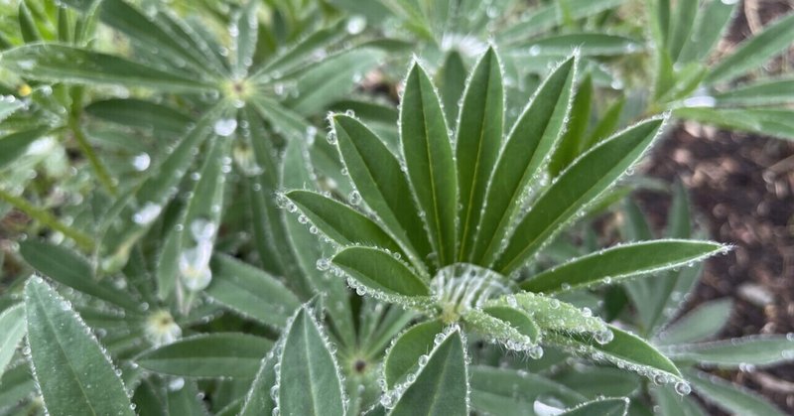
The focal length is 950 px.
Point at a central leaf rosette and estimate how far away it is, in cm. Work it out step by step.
Location: (487, 219)
Endpoints: (285, 192), (718, 251)
Apparent size = √((718 − 285)² + (251 − 192)²) = 437 px
Real size ≈ 10.1 cm
Depth = focal length × real size / apparent size = 950 × 10.1 / 437 = 22.0 cm
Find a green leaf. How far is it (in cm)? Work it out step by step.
Location: (478, 142)
Endpoints: (463, 259), (490, 49)
Apparent size = √((490 − 463)² + (259 − 49)²) = 212 px
Real size ≈ 5.1 cm
Depth = focal length × real size / apparent size = 950 × 5.1 / 212 = 22.9 cm
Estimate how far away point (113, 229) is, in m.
0.269
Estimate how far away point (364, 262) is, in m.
0.200
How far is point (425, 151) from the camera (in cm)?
22.3
